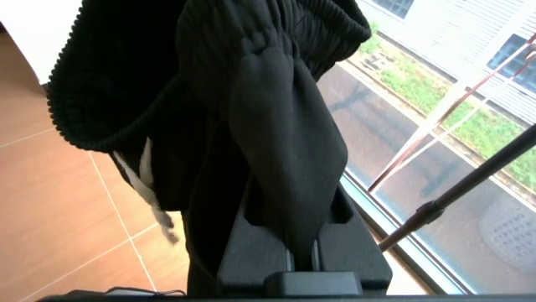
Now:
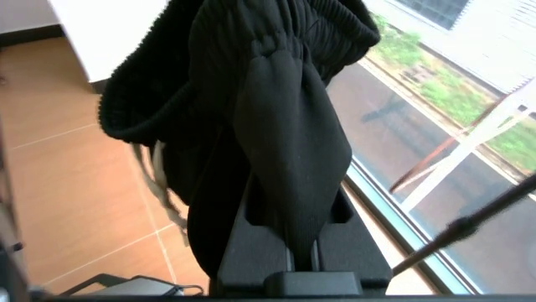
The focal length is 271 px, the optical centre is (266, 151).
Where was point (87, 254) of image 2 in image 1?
[55, 270]
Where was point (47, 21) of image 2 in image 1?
out of view
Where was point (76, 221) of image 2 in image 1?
[39, 236]
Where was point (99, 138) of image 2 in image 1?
[55, 145]
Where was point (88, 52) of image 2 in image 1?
[33, 52]
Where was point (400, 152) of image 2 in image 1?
[366, 137]
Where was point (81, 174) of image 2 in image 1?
[39, 186]
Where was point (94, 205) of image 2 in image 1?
[58, 218]
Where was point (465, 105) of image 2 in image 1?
[420, 89]
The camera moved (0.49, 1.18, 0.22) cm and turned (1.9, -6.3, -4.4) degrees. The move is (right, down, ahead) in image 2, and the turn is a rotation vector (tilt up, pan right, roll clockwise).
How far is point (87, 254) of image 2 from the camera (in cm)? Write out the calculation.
In image 1: (55, 270)
Lens distortion: small
Without the rotation = (55, 270) rotated by (-1.9, 6.3, 4.4) degrees = (89, 257)
Disparity in y = 257 − 254 = 3 px, too small to triangulate
Estimated depth ≈ 110.4 cm
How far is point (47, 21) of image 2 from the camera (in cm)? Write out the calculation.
In image 1: out of view, so can't triangulate
Estimated depth ≈ 184.9 cm
